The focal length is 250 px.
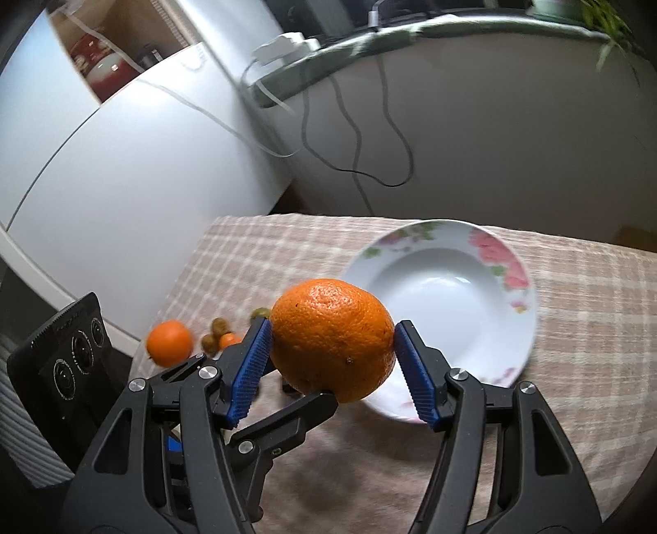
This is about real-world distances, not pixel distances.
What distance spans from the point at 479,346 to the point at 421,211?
52.7cm

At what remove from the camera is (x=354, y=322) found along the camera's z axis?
11.0 centimetres

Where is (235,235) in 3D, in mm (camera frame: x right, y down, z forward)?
(-175, -44, 444)

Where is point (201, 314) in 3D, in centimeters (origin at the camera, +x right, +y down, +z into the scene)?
(-20.4, 8.7, 35.6)

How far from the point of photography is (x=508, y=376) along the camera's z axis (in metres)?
0.12

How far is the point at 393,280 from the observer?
0.24 m

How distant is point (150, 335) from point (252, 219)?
0.891 ft

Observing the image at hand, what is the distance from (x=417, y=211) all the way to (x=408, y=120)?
26.7 centimetres

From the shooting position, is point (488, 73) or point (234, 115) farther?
point (234, 115)

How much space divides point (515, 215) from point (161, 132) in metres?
0.84

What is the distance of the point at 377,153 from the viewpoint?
535 mm

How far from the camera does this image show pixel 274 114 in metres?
0.56

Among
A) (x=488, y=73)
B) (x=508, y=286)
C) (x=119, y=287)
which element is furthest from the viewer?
(x=119, y=287)

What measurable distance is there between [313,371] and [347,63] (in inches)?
19.64

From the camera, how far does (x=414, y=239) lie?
0.771 ft

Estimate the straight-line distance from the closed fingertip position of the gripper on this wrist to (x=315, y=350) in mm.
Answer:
25

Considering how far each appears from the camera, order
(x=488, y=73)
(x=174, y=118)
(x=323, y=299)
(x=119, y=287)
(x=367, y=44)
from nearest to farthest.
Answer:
(x=323, y=299) < (x=488, y=73) < (x=367, y=44) < (x=119, y=287) < (x=174, y=118)

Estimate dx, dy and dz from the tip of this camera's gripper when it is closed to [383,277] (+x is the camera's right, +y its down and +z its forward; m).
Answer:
(0.050, -0.019, 0.109)

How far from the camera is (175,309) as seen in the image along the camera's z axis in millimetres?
397

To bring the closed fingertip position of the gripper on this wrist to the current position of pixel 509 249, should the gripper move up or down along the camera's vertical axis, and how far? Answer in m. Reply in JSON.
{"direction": "up", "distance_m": 0.045}

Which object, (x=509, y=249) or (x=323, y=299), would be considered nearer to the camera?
(x=323, y=299)

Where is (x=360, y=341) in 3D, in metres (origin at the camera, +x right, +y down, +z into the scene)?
(0.013, 0.036, 0.107)

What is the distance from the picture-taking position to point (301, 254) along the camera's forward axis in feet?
1.10

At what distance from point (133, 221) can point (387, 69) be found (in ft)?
1.88

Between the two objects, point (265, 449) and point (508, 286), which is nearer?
point (265, 449)

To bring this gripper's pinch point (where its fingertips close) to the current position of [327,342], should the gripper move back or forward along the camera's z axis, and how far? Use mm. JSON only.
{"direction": "back", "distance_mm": 23}

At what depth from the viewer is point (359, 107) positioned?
0.45 meters
